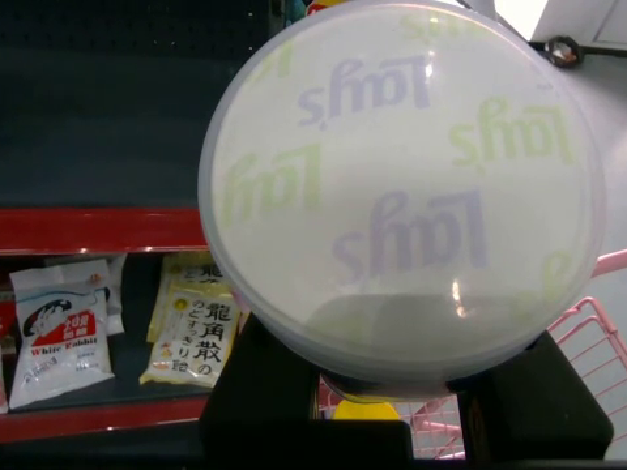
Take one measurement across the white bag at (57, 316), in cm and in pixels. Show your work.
Physical span ≈ 20.5 cm
Opposite edges: (56, 267), (61, 393)
Apparent span = √((61 − 56)² + (393 − 267)²) = 126 px
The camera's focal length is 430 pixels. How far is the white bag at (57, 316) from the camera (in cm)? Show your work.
Depth = focal length × physical span / apparent span = 430 × 20.5 / 126 = 70.0 cm
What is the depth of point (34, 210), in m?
0.353
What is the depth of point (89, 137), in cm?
42.7
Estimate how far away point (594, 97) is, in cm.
278.6
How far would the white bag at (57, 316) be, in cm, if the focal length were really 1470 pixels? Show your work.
Depth = focal length × physical span / apparent span = 1470 × 20.5 / 126 = 239.2 cm
